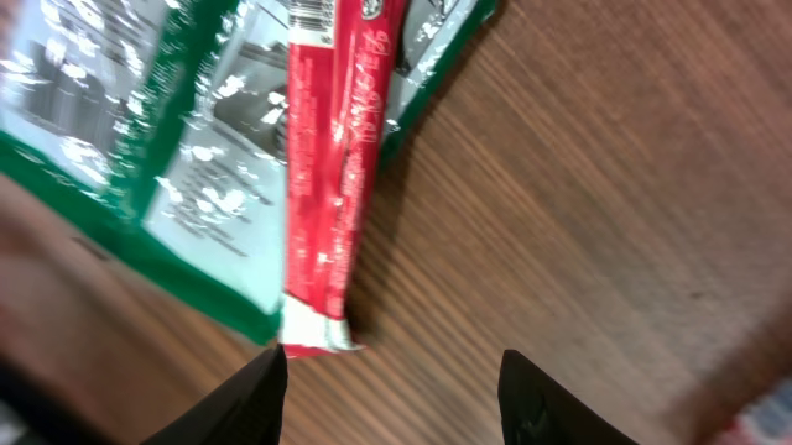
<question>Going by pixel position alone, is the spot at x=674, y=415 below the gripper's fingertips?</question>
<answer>yes</answer>
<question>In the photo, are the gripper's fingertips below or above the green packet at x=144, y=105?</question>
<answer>below</answer>
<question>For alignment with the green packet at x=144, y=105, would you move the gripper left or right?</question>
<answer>left</answer>
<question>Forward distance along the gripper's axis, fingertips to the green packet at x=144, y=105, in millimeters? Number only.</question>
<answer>68</answer>
